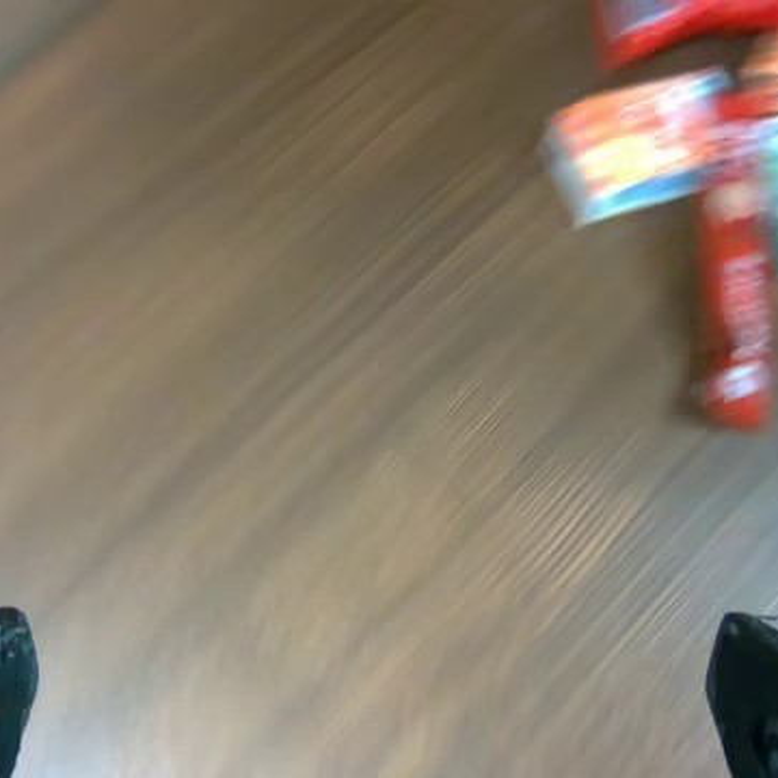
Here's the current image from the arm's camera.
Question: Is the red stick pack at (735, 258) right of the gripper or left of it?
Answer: Right

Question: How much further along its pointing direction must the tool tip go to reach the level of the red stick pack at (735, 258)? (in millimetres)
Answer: Around 241 mm

